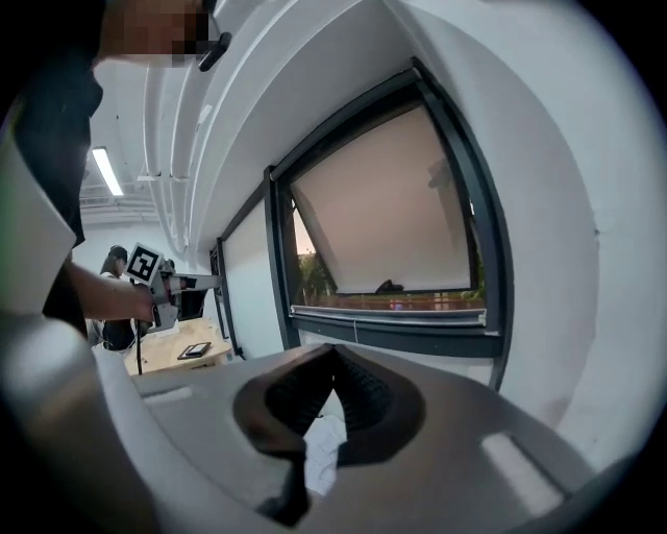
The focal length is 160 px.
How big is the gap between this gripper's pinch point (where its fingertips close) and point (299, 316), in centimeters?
70.6

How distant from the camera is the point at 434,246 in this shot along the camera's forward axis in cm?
61.3

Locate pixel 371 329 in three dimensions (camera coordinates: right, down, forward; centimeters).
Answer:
(12.4, 21.0, 49.7)

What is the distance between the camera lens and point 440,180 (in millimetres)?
498

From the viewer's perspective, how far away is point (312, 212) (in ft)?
2.971

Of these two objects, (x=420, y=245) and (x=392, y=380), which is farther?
(x=420, y=245)

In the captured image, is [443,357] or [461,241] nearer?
[443,357]

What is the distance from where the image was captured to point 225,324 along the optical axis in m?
2.281

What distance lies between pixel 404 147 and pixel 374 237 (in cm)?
42.0

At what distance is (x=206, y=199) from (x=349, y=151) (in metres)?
1.146

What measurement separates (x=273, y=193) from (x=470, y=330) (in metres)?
1.042

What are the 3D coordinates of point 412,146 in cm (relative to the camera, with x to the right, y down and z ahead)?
(30.7, -47.3, 49.7)

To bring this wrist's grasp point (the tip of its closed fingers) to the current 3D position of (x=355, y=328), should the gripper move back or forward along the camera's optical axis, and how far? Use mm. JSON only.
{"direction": "forward", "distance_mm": 437}

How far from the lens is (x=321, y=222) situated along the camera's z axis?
0.897 m

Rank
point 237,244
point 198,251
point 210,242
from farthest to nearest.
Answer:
point 198,251, point 210,242, point 237,244

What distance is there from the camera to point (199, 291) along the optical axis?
25.5 cm

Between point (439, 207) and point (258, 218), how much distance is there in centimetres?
121.0

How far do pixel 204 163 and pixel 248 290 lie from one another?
3.878 ft

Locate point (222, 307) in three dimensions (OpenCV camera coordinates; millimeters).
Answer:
(-1820, 666, 2209)

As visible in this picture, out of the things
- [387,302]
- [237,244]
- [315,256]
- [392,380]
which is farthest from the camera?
[237,244]

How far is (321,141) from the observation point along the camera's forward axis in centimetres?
58.3

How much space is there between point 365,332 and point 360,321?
1.60 inches

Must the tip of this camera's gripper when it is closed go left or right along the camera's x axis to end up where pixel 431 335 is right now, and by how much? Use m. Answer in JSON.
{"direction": "right", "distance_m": 0.277}

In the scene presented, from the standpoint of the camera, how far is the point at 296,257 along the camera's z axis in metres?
0.915

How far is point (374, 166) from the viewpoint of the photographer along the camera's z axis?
2.025 ft

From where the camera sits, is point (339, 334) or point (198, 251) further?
point (198, 251)

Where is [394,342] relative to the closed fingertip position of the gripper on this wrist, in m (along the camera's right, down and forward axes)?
(0.198, 0.190, 0.348)
